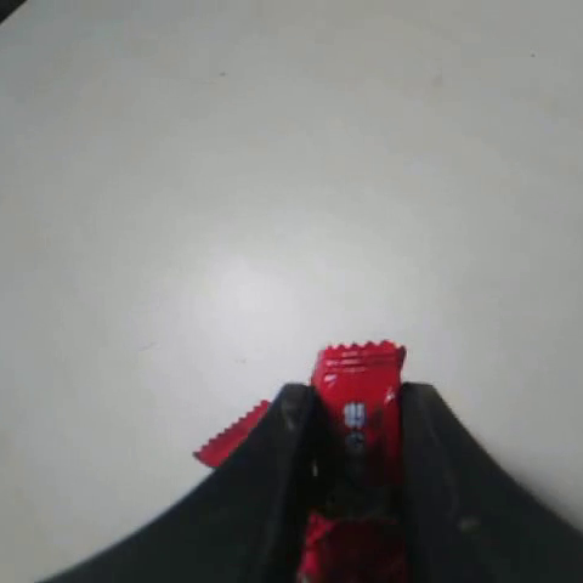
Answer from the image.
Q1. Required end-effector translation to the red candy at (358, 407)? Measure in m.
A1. left by 0.000 / up by 0.011 / back by 0.009

